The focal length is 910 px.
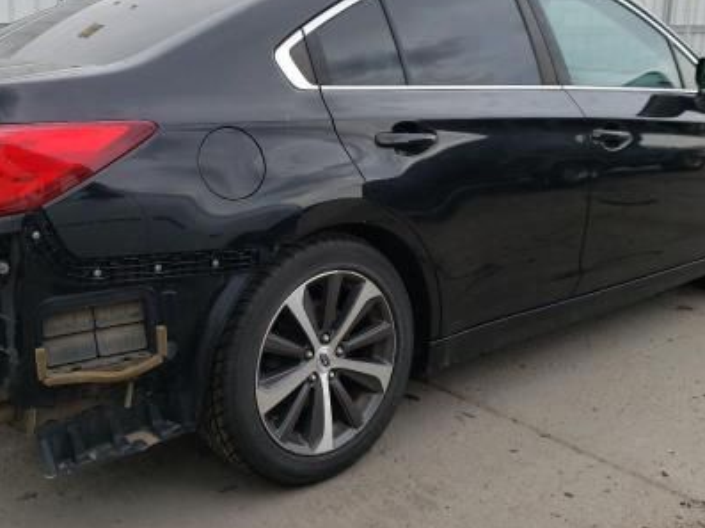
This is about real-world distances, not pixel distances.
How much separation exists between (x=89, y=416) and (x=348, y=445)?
0.90m

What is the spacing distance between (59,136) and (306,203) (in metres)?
0.75

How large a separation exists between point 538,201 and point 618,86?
81 cm

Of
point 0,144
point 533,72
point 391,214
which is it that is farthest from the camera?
point 533,72

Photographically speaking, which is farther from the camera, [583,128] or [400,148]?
[583,128]

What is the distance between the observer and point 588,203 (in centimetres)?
369

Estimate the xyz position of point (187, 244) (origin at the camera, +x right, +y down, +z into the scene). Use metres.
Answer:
(-0.45, -0.05, 2.48)

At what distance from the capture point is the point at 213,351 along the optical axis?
2628mm

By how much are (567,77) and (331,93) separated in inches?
48.6

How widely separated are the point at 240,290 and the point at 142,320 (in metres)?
0.30

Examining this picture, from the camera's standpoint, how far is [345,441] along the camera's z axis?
10.0 feet

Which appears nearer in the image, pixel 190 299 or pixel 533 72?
pixel 190 299

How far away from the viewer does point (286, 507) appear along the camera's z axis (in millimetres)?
2915

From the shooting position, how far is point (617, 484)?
312 centimetres

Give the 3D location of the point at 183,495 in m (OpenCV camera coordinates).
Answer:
(-0.55, 0.74, 2.98)

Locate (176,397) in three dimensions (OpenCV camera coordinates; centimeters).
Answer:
(-50, 38, 260)

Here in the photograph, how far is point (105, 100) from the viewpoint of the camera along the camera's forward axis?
2399 mm

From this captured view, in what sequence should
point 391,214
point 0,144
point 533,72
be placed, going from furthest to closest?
point 533,72, point 391,214, point 0,144

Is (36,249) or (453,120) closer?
(36,249)

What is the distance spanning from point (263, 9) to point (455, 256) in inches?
42.4

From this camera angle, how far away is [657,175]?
402 cm

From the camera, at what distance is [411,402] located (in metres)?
3.68

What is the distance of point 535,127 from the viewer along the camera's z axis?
3421 mm
